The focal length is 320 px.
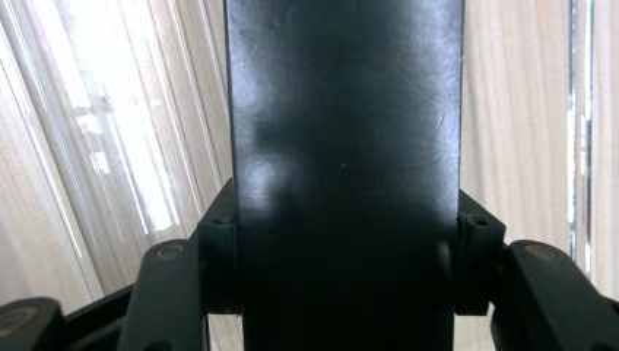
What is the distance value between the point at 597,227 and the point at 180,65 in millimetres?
229

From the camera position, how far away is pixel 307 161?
0.072 m

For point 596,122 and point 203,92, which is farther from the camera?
point 596,122

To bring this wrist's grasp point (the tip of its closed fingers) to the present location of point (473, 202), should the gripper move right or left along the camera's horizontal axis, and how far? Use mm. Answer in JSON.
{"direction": "right", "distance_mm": 35}

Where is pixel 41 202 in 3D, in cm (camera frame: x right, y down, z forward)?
(-10.6, 1.1, 12.5)

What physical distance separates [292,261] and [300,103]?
0.119 ft

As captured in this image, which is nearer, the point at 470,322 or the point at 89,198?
the point at 89,198

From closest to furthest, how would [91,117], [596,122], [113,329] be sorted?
[113,329] < [91,117] < [596,122]

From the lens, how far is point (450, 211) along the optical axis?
2.90 inches

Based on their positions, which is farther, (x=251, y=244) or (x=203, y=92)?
(x=203, y=92)

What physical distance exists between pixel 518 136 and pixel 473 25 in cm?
5.9

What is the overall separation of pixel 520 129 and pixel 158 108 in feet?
0.550

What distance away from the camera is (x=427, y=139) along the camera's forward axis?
0.234ft

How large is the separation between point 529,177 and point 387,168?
0.132m

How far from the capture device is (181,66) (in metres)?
0.125

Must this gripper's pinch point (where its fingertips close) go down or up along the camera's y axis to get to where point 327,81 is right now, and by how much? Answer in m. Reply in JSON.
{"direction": "up", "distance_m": 0.027}

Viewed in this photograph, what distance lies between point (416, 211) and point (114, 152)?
11.7 centimetres

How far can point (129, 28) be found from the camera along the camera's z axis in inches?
4.69

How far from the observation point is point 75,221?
0.421ft

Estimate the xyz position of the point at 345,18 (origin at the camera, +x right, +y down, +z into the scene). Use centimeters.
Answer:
(0.8, -3.3, 6.8)

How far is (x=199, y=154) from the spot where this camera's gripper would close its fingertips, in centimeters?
6.0

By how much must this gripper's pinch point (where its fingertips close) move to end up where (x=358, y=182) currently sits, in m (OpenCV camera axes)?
(0.002, -0.005, -0.040)

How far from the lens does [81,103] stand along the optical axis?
12.1 centimetres

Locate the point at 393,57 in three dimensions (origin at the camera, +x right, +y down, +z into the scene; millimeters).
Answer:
(18, -25, 69)

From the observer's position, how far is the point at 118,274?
135mm

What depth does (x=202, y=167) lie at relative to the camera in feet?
0.437

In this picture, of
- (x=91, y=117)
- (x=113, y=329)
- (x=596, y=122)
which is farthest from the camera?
(x=596, y=122)
